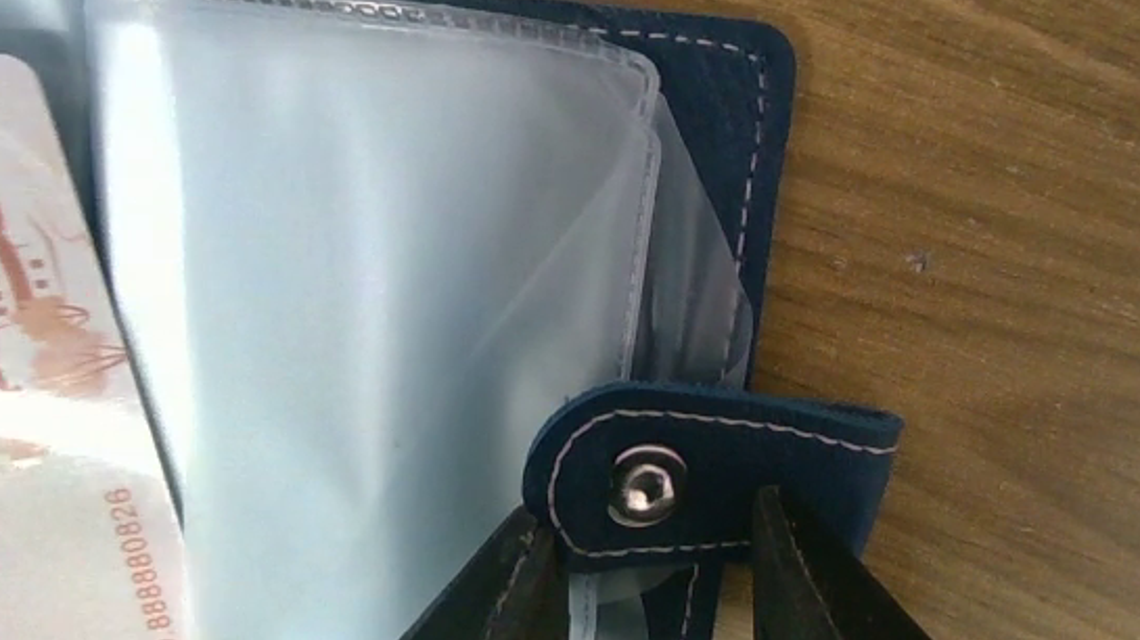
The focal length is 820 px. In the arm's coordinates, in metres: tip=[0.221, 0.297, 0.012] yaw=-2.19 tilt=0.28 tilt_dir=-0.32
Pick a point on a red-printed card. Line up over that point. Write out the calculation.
Red-printed card: at (70, 475)
Where the gripper would land: (662, 548)
Gap right in the image: about -0.066 m
Gap up in the image: about 0.011 m
Image right, in the arm's axes = (cos(yaw), sin(yaw)) = (cos(-2.19), sin(-2.19)) = (-0.580, -0.814)
Image up, in the arm's axes = (-sin(yaw), cos(yaw)) = (0.814, -0.580)
Move = gap right * image right + gap up * image up = -0.066 * (-0.580, -0.814) + 0.011 * (0.814, -0.580) = (0.047, 0.047) m
New position = tip + move = (0.221, 0.297) + (0.047, 0.047) = (0.268, 0.344) m
Length of the move = sqrt(0.047^2 + 0.047^2) = 0.066 m
Lined up before the move (within 0.02 m)? 0.066 >= 0.02, so no
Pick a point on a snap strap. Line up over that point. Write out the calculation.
Snap strap: at (708, 475)
Where the gripper would land: (662, 548)
Gap right in the image: about 0.005 m
Gap up in the image: about 0.013 m
Image right, in the arm's axes = (cos(yaw), sin(yaw)) = (cos(-2.19), sin(-2.19)) = (-0.580, -0.814)
Image up, in the arm's axes = (-sin(yaw), cos(yaw)) = (0.814, -0.580)
Move = gap right * image right + gap up * image up = 0.005 * (-0.580, -0.814) + 0.013 * (0.814, -0.580) = (0.008, -0.012) m
New position = tip + move = (0.221, 0.297) + (0.008, -0.012) = (0.229, 0.285) m
Length of the move = sqrt(0.008^2 + (-0.012)^2) = 0.014 m
Lined up before the move (within 0.02 m)? 0.014 < 0.02, so yes
